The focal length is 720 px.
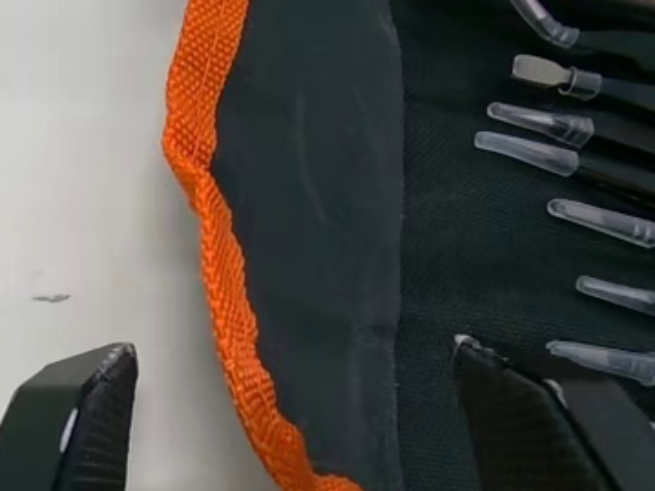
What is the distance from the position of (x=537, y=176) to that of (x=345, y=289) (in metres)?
0.052

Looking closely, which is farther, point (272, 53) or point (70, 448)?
point (272, 53)

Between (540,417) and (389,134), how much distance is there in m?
0.095

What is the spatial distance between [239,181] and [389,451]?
5.4 centimetres

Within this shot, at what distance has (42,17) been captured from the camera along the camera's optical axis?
0.145 meters

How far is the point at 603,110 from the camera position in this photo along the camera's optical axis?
0.569 ft

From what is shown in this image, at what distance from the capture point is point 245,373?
0.347 ft

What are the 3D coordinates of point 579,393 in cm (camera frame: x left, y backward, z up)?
(-2.6, -7.7, -1.6)

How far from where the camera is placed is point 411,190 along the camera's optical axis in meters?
0.160

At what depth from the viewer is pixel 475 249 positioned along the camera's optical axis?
6.18 inches

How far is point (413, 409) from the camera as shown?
0.132m

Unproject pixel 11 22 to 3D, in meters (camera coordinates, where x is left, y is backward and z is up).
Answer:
(0.064, -0.142, 0.045)

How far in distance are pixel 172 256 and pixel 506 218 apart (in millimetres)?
71

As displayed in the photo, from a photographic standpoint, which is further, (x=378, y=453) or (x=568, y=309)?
(x=568, y=309)

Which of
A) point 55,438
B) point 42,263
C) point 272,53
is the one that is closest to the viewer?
point 55,438

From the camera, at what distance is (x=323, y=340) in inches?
4.84

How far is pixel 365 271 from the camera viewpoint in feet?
0.456

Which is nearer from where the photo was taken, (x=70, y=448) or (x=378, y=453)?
(x=70, y=448)

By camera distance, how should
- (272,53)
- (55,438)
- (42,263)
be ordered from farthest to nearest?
1. (272,53)
2. (42,263)
3. (55,438)

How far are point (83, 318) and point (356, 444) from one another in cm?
5.0

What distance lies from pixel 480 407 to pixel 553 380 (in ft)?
0.077

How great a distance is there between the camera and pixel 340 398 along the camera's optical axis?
118 mm

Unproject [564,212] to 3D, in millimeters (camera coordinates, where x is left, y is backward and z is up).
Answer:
(-48, -157, 6)
